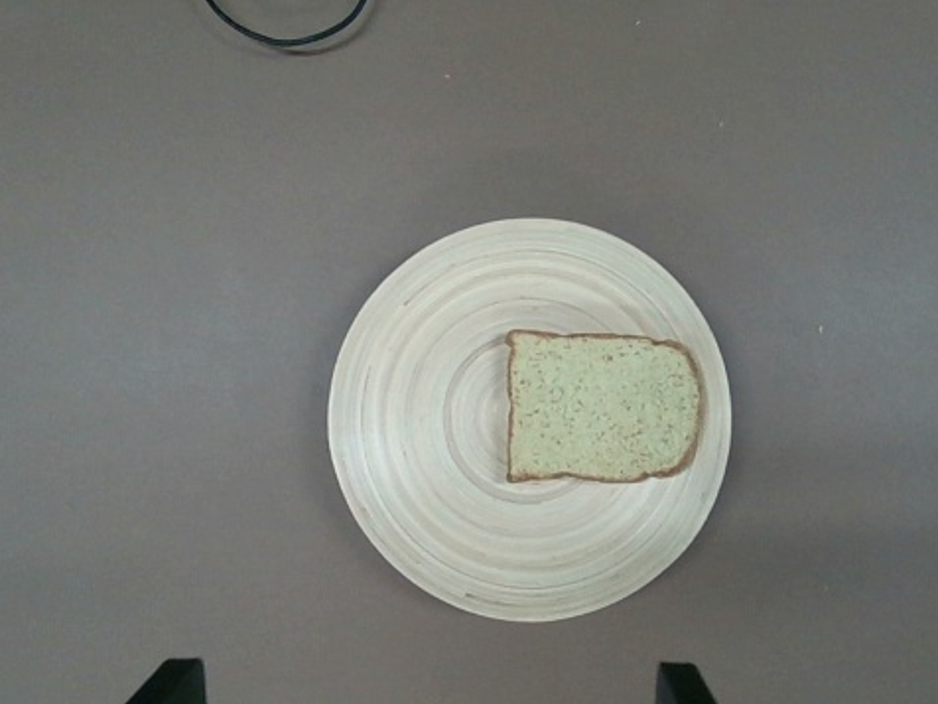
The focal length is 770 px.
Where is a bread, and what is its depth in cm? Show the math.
Pixel: (605, 409)
Edge pixels: (511, 406), (702, 406)
Apparent span = 702 − 511 = 191 px
Real span ≈ 14.2 cm
Depth = focal length × real span ÷ apparent span = 770 × 14.2 ÷ 191 = 57.2 cm
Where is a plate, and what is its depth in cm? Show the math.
Pixel: (554, 549)
Edge pixels: (351, 509), (711, 329)
Apparent span = √((711 − 351)² + (509 − 329)²) = 402 px
Real span ≈ 30.2 cm
Depth = focal length × real span ÷ apparent span = 770 × 30.2 ÷ 402 = 57.8 cm
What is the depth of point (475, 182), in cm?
60.9
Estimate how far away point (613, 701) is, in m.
0.62
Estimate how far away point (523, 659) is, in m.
0.62
